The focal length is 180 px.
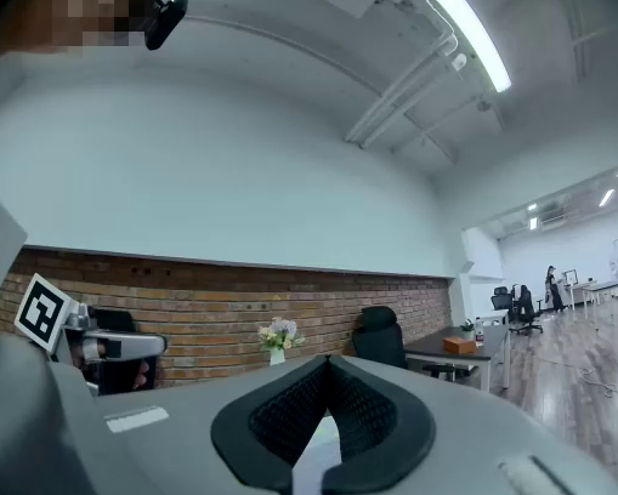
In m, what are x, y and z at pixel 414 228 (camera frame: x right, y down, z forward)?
(1.171, -0.231, 1.855)

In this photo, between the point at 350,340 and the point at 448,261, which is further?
the point at 448,261

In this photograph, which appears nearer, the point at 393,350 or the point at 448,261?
the point at 393,350

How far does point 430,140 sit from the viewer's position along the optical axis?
1944 mm

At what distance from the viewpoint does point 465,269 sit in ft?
7.061

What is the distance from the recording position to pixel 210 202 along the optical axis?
0.942 meters

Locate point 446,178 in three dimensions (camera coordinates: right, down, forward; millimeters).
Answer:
(2158, -1159, 2418)

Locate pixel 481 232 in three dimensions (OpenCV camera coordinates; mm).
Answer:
(4599, -533, 3741)

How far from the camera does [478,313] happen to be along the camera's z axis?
9.130 feet

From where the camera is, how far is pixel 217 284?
954 mm

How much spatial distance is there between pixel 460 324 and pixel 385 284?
5.387 feet

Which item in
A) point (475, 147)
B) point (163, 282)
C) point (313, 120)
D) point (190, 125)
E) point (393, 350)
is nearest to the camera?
point (163, 282)

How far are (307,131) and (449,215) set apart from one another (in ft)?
7.738

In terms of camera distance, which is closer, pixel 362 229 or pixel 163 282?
pixel 163 282

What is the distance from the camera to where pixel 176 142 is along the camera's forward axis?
93.7 centimetres

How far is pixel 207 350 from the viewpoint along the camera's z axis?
81.3 centimetres

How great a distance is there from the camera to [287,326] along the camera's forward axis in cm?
85.8

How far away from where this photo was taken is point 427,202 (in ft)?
7.502

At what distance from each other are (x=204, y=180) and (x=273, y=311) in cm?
85.4

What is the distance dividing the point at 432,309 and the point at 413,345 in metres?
0.712

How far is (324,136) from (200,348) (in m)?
1.868

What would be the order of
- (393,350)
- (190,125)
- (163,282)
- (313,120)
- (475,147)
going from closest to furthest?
(163,282) < (190,125) < (393,350) < (313,120) < (475,147)

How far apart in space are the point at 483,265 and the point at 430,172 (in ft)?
8.911
